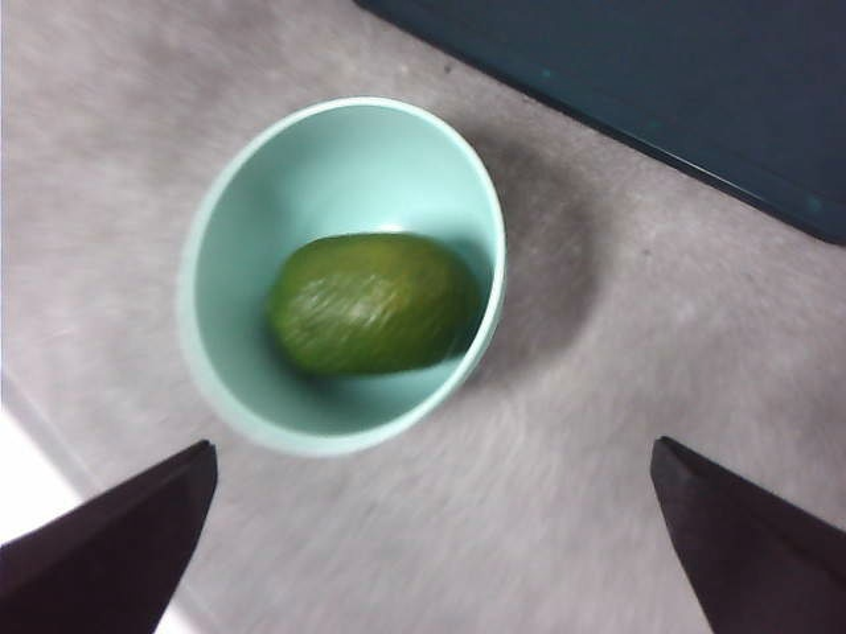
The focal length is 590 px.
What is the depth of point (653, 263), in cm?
21.7
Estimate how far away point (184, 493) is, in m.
0.109
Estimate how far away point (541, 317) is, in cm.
22.8
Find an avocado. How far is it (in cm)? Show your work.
Pixel: (373, 304)
Opposite edges: (374, 233), (374, 374)
Apparent span = 374 - 233 = 141 px
Physical span: about 4.9 cm
Distance = focal length * physical span / apparent span = 590 * 4.9 / 141 = 20.5 cm
